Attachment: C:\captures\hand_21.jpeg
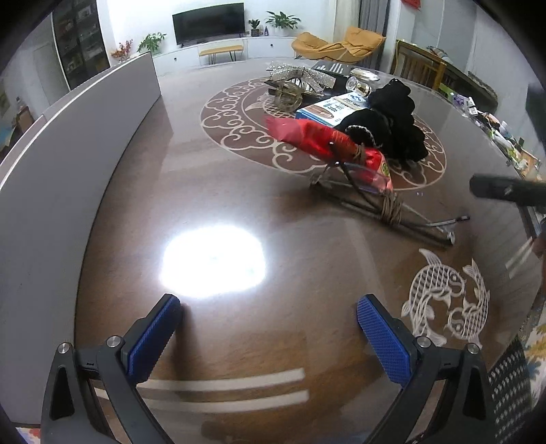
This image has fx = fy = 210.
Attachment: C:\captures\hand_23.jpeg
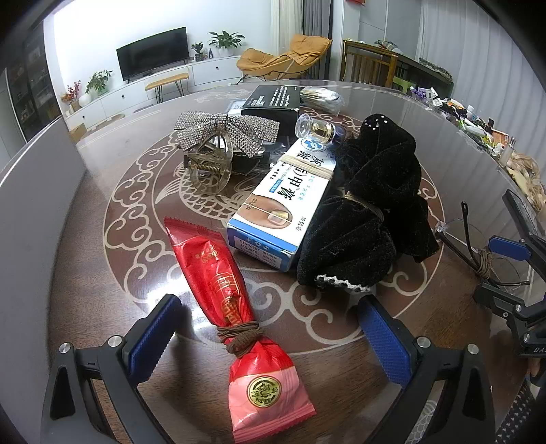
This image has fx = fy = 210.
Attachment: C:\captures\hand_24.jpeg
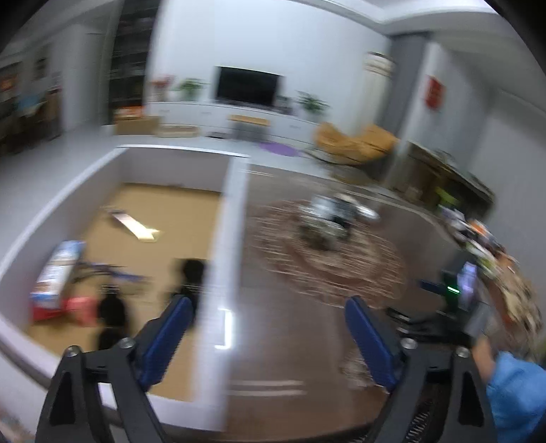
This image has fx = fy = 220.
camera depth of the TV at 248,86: 2.39 m
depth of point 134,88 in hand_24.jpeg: 2.10 m
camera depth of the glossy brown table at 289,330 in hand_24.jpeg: 0.27 m
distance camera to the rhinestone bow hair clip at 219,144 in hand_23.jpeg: 0.15 m
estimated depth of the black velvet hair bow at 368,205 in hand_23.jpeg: 0.10 m
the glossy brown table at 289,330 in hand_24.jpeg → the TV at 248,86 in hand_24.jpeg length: 2.84 m
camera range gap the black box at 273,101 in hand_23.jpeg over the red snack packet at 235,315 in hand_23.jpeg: 0.09 m
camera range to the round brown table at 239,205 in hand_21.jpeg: 0.16 m
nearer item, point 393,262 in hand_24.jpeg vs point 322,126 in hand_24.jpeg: point 393,262 in hand_24.jpeg
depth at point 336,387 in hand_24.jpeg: 0.22 m
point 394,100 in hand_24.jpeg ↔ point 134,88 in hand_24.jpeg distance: 3.45 m
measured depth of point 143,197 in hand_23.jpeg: 0.16 m
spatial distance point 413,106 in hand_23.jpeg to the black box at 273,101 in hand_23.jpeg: 0.53 m
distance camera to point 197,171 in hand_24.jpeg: 0.46 m
